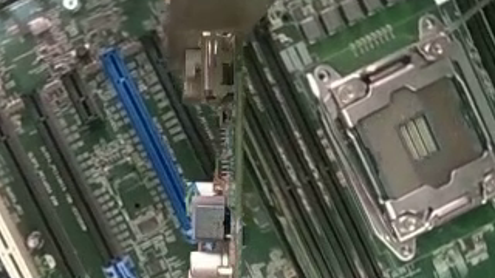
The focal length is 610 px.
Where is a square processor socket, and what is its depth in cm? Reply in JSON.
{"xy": [415, 132], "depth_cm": 29.1}
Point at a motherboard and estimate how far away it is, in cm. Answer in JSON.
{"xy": [454, 226], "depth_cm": 29.5}
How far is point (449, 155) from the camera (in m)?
0.291
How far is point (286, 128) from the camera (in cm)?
28.7
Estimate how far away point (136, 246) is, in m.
0.294
